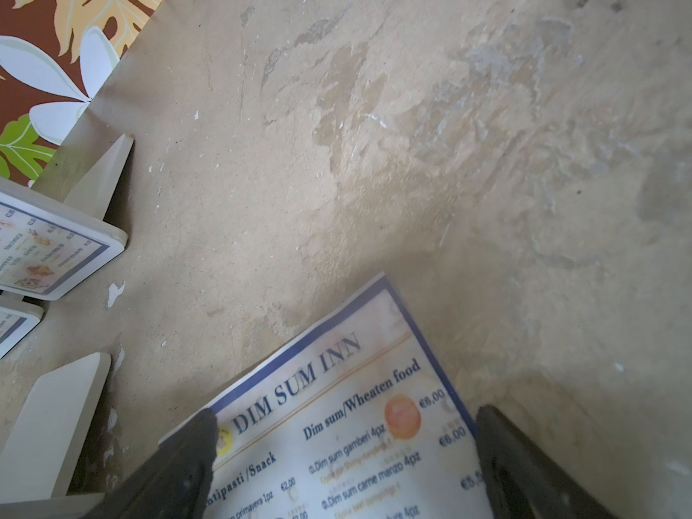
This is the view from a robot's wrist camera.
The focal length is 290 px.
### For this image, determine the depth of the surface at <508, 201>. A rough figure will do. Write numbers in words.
Eleven centimetres

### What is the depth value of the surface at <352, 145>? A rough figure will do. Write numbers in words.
Fifteen centimetres

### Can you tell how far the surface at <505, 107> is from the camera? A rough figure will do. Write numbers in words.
Twelve centimetres

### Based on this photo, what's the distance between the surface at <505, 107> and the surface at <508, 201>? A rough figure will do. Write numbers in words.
Four centimetres

